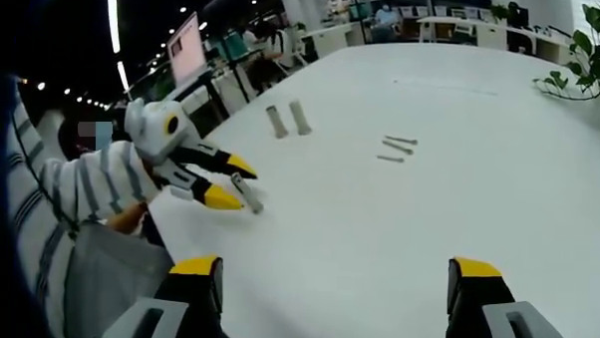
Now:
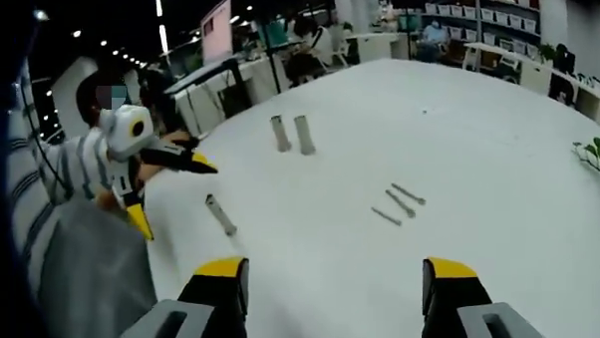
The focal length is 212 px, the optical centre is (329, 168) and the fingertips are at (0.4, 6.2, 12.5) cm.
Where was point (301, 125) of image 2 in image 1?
[296, 109]
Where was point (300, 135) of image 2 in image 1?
[296, 118]
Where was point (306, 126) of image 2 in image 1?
[300, 109]
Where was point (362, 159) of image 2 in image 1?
[354, 125]
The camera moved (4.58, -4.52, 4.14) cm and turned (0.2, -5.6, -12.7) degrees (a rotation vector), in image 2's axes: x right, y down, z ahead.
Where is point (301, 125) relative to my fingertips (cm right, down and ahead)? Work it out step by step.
Same point in image 1: (296, 109)
Lens distortion: small
Corrected for the turn = (296, 109) rotated by (-0.2, 5.6, 12.7) degrees = (330, 107)
Parallax in x = 330 - 301 = 29 px
Pixels from centre = 330 - 329 = 1 px
Depth = (focal length * move right - pixels from centre * move ahead) / parallax = (212 * 4.58 - 1 * 4.14) / 29 = (970.96 - 4.14) / 29 = 966.82 / 29 = 33.3 cm
Right of the camera ≈ -4.5 cm
Down from the camera ≈ -6.9 cm
From the fingertips = (right, down, depth) - fingertips = (-4.5, -6.9, 33.3) - (0.4, 6.2, 12.5) = (-4.9, -13.1, 20.8) cm
Is that point where the fingertips would close? no
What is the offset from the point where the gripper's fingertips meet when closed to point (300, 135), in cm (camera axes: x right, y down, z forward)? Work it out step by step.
Same point in image 1: (296, 118)
Lens distortion: small
Corrected for the turn = (296, 118) rotated by (-0.2, 5.6, 12.7) degrees = (328, 115)
Parallax in x = 328 - 300 = 28 px
Pixels from centre = 328 - 329 = -1 px
Depth = (focal length * move right - pixels from centre * move ahead) / parallax = (212 * 4.58 - (-1) * 4.14) / 28 = (970.96 - (-4.14)) / 28 = 975.1 / 28 = 34.8 cm
Right of the camera = (x - centre x) * depth / focal length = (300 - 329) * 34.8 / 212 = -4.8 cm
Down from the camera = (y - centre y) * depth / focal length = (135 - 168) * 34.8 / 212 = -5.4 cm
From the fingertips = (right, down, depth) - fingertips = (-4.8, -5.4, 34.8) - (0.4, 6.2, 12.5) = (-5.2, -11.6, 22.3) cm
Is that point where the fingertips would close? no
